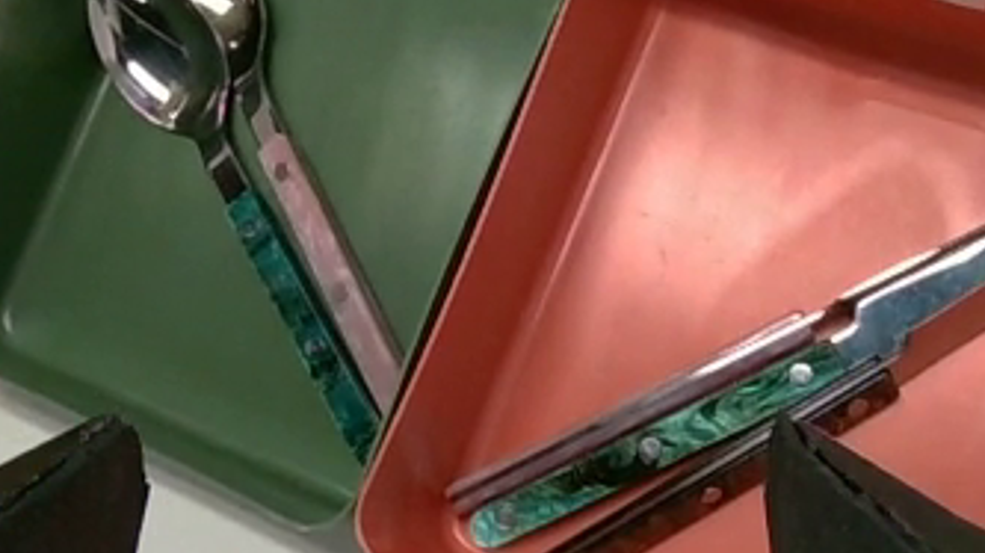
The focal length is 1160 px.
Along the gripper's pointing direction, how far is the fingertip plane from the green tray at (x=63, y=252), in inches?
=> Approx. 7.6 inches.
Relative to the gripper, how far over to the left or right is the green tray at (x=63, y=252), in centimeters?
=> Should be 15.0 centimeters left.
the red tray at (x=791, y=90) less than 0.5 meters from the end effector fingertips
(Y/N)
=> Y
